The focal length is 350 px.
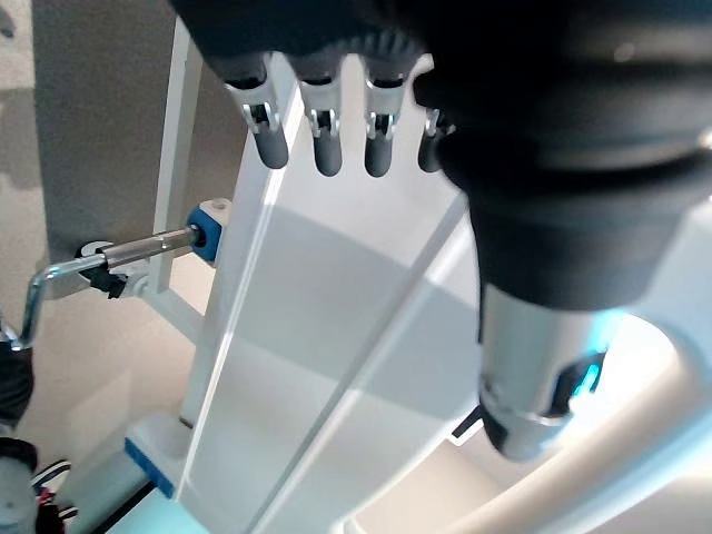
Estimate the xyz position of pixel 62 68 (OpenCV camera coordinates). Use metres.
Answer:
(-0.394, -0.285, 0.452)

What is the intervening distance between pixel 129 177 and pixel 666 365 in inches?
28.85

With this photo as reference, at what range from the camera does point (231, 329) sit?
287 millimetres

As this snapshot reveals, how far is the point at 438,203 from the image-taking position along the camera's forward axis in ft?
0.59

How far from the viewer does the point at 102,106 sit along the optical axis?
0.51 meters

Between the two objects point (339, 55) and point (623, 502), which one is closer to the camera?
point (339, 55)

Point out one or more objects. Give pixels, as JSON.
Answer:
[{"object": "crank", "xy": [36, 295]}]

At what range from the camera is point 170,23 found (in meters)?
0.52

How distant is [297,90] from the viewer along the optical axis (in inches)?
7.60

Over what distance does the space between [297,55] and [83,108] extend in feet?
1.97

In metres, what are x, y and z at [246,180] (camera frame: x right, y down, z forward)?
(-0.094, -0.084, 0.280)

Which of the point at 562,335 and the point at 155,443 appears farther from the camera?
the point at 155,443

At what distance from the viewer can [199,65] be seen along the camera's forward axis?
0.44 m

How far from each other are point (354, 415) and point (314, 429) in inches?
1.81

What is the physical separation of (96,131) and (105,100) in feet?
0.16

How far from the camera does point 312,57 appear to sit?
0.258ft

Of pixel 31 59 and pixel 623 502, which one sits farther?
pixel 31 59

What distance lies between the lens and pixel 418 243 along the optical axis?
192mm
